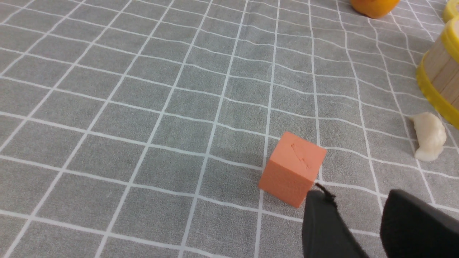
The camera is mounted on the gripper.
Input: need width of the orange block @ (292, 168)
(in mm) Format: JSON
Output: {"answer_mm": 34}
Input: The orange block @ (292, 168), length end to end, in mm? Format: JSON
Output: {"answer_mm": 48}
Input: Which sits closer to the camera, the whitish dumpling @ (428, 136) or the orange block @ (292, 168), in this frame? Format: JSON
Output: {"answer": "orange block"}
